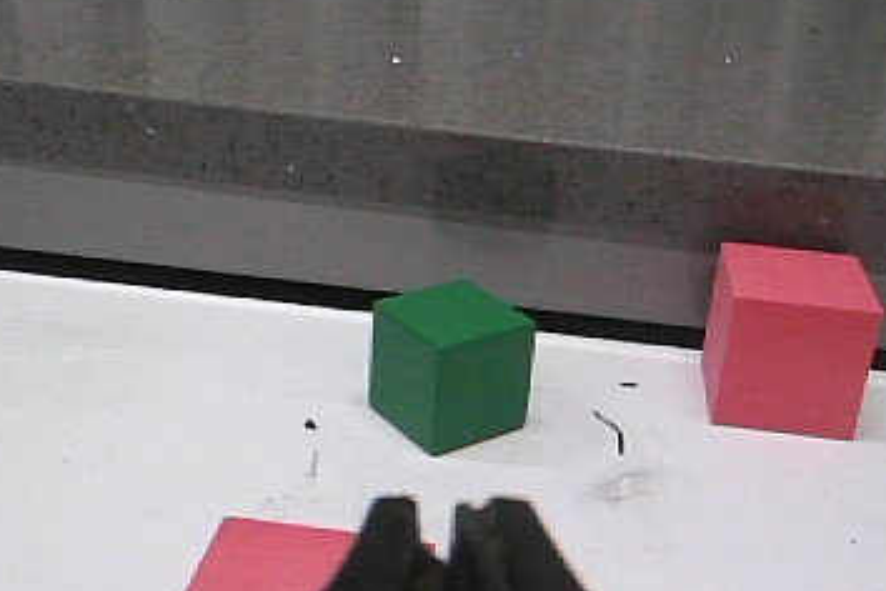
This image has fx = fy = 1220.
Prompt: Consider the green cube @ (454,351). Is the pink cube @ (794,314) to its right or its left in the image?
Response: right

Prompt: Is the green cube @ (454,351) slimmer than 1.6 in? Yes or no?
Response: no

